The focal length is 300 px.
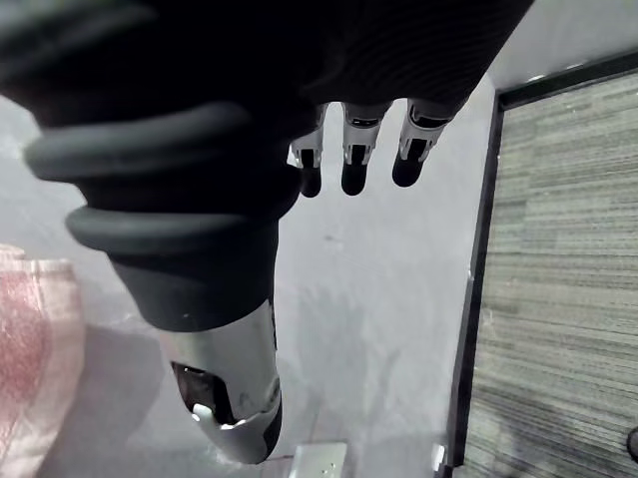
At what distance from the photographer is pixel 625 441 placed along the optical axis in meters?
0.448

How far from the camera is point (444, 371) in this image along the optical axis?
601 millimetres

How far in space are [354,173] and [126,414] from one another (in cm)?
25.4

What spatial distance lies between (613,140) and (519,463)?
2.177ft

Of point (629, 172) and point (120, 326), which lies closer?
point (120, 326)

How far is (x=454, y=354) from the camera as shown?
0.633 meters

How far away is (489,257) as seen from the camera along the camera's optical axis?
2.354 ft

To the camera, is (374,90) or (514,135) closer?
(374,90)

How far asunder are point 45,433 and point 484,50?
31.2cm

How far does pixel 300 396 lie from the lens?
1.152 feet

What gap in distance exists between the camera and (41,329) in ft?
0.647

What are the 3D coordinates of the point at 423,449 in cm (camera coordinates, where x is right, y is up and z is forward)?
(18.9, -38.0, 53.3)

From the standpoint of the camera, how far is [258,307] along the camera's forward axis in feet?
0.228

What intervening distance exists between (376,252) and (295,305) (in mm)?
177

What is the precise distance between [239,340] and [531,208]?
2.649 feet

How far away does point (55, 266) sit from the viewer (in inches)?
8.10

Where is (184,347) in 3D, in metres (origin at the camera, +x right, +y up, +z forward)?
(-0.029, -0.024, 0.064)

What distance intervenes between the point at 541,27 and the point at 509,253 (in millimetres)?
445

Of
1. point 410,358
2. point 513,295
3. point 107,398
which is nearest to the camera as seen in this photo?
point 107,398

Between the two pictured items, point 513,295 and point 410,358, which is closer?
point 410,358

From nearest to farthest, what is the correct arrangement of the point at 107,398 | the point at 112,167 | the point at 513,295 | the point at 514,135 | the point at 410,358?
the point at 112,167 < the point at 107,398 < the point at 410,358 < the point at 513,295 < the point at 514,135

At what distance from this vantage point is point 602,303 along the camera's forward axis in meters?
0.542

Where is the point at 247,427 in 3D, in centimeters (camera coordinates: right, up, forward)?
(-1.9, -4.9, 7.6)
